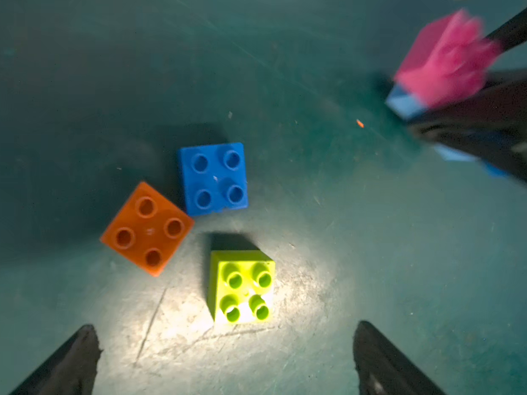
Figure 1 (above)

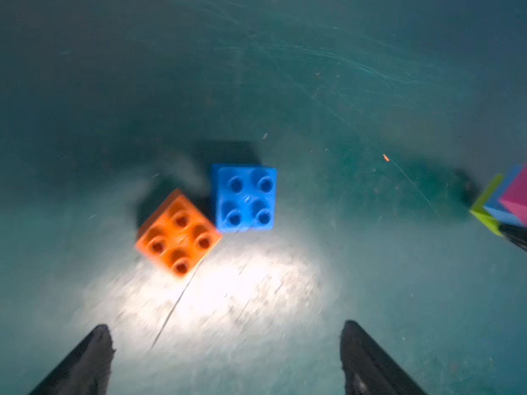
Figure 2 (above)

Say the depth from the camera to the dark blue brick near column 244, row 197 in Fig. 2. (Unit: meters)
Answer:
0.144
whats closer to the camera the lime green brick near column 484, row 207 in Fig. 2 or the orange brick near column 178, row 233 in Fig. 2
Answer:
orange brick
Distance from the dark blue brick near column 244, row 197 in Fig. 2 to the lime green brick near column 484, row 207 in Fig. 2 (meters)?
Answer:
0.173
